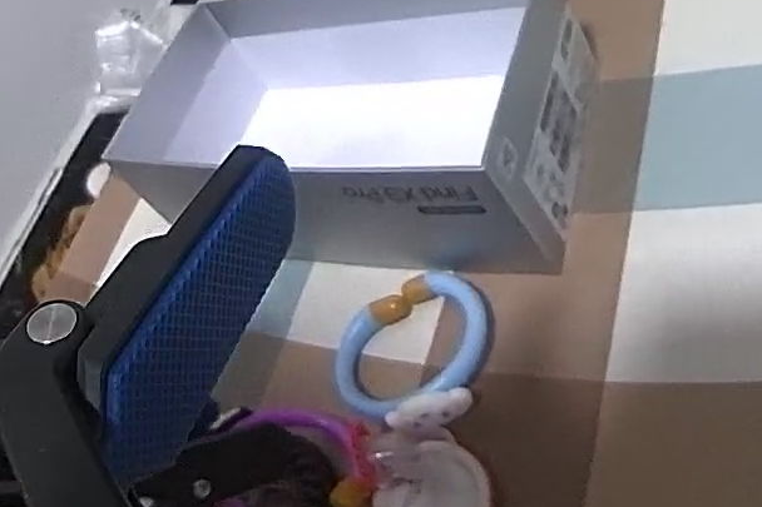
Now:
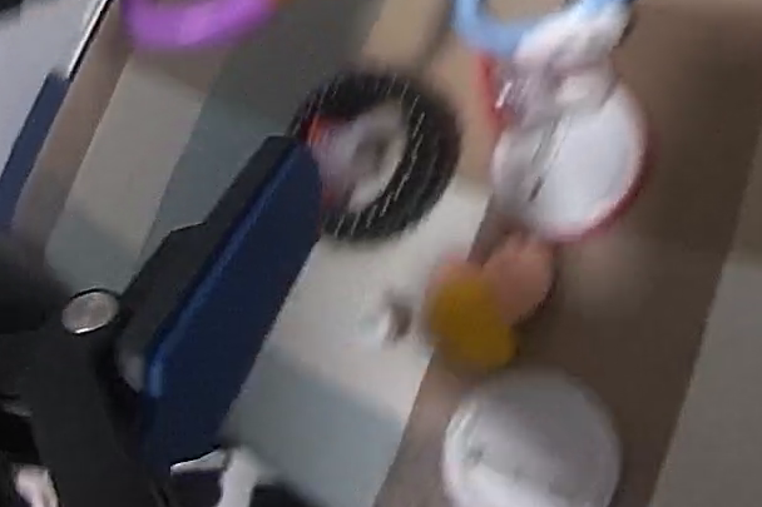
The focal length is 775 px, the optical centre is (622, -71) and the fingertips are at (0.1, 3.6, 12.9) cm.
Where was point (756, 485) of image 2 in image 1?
out of view
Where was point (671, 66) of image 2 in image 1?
[511, 431]
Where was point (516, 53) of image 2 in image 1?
[385, 420]
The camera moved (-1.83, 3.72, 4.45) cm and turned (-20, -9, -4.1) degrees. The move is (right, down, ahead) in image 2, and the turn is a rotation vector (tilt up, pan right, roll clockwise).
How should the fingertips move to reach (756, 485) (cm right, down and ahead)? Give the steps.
Match in image 1: out of view, so can't triangulate
Depth by eye ≈ 12.3 cm
Right of the camera ≈ 2.6 cm
Down from the camera ≈ 11.0 cm
Offset = (right, down, depth) − fingertips = (2.6, 11.0, 12.3) − (0.1, 3.6, 12.9) = (2.5, 7.4, -0.6) cm
Would the fingertips close on that exact spot? no
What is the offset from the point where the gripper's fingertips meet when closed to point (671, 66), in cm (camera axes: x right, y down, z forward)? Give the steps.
Match in image 1: (511, 431)
Lens distortion: too large to triangulate
Depth by eye ≈ 18.8 cm
Right of the camera = (x − centre x) × depth ÷ focal length = (671 − 622) × 18.8 ÷ 775 = 1.2 cm
Down from the camera = (y − centre y) × depth ÷ focal length = (66 − (-71)) × 18.8 ÷ 775 = 3.3 cm
Offset = (right, down, depth) − fingertips = (1.2, 3.3, 18.8) − (0.1, 3.6, 12.9) = (1.1, -0.3, 5.9) cm
Would the fingertips close on that exact spot? no
